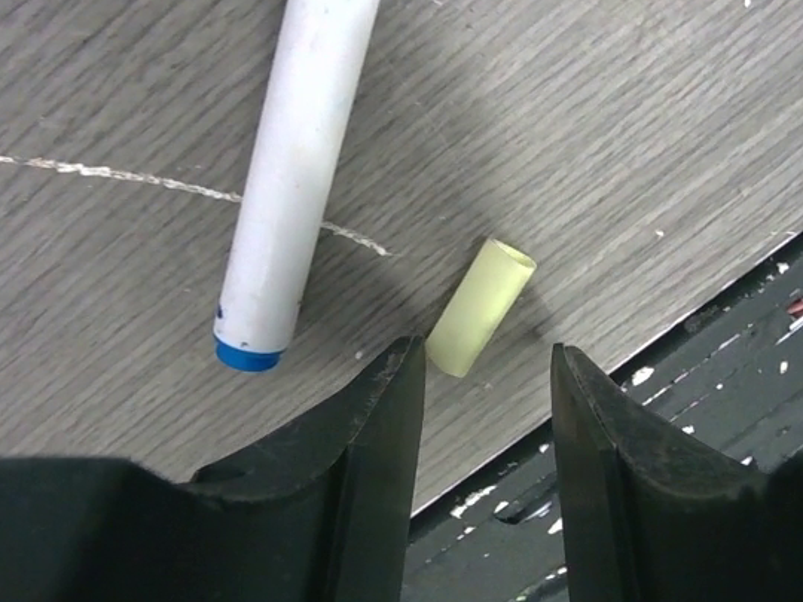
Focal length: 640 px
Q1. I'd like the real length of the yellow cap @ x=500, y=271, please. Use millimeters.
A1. 33 millimeters

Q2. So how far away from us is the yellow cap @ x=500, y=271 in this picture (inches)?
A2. 5.6 inches

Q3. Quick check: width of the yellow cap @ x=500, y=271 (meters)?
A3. 0.012 meters

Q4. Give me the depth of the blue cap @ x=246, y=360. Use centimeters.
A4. 12.7 centimeters

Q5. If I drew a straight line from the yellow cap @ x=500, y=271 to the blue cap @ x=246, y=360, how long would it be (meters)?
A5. 0.056 meters

